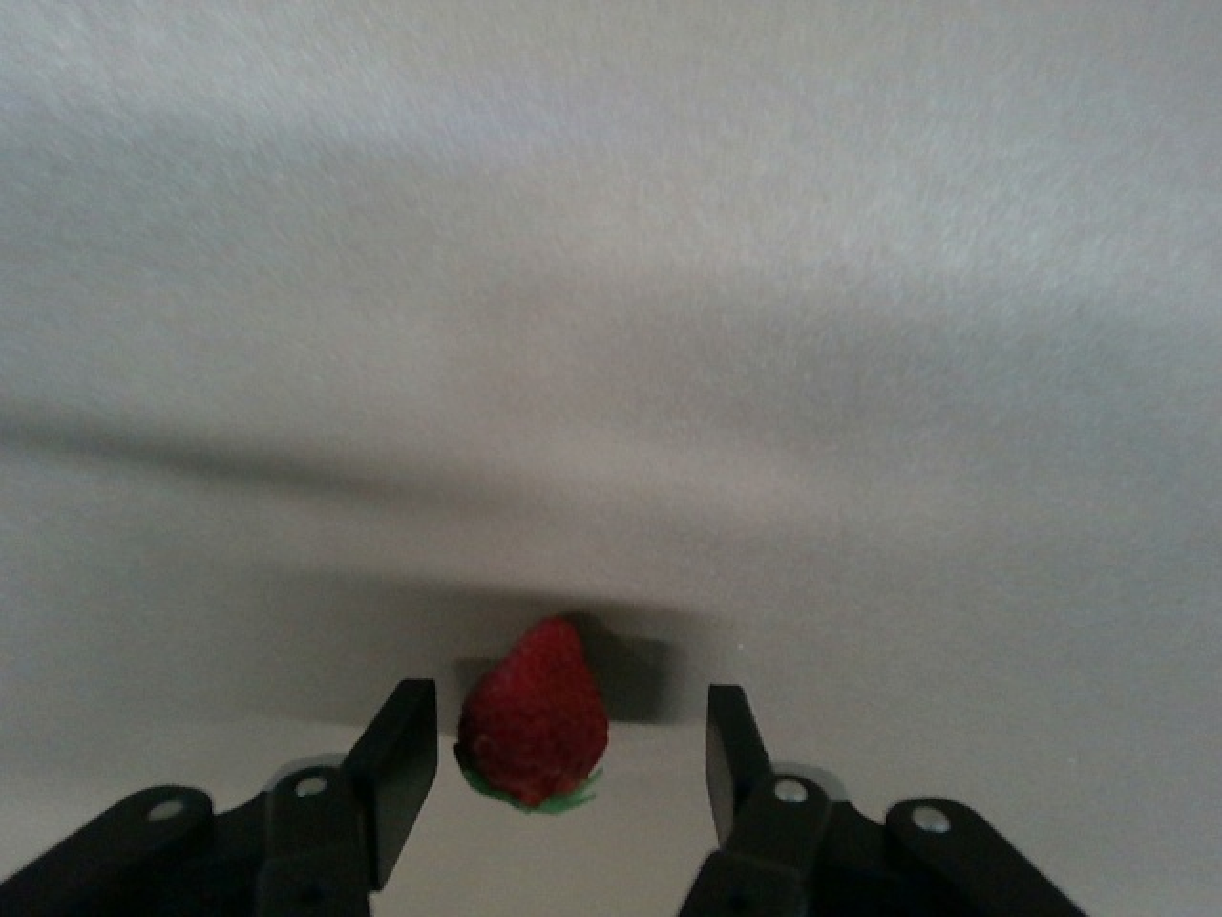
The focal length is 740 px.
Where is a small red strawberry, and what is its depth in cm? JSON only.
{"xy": [531, 726], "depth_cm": 14.0}
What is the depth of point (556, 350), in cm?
14.3
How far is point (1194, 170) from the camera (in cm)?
13.8
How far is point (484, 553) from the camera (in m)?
0.155
